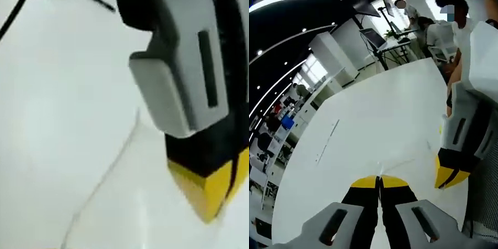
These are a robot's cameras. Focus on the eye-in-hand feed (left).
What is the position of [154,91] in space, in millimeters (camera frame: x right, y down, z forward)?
(11, -12, 82)

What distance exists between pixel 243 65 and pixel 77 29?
549mm

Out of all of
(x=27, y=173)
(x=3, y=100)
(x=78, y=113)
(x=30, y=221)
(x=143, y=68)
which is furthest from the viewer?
(x=78, y=113)

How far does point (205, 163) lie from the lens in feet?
0.30

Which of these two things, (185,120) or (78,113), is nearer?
(185,120)

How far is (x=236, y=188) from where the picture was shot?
11.8cm

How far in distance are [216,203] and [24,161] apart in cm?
19.1

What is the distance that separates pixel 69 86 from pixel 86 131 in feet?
0.30

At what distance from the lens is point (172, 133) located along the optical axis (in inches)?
3.47

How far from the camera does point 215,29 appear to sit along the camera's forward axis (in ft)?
0.25

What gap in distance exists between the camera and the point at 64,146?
277 millimetres

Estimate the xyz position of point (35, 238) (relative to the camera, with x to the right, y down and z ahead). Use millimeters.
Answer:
(-75, 103, 180)

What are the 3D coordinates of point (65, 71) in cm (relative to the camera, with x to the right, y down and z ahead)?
(-10.0, -9.4, 39.1)

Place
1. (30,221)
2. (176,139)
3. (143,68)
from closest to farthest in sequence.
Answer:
1. (143,68)
2. (176,139)
3. (30,221)

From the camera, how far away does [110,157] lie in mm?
326

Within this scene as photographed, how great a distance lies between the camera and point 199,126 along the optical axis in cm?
8.2

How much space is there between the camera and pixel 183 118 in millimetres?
81

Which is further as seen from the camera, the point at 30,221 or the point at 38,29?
the point at 38,29

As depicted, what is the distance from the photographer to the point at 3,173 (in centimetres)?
19.8

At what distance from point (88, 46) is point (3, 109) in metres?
0.34

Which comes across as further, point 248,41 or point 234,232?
point 234,232

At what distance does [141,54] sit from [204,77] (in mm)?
25

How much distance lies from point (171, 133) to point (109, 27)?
77.9 centimetres
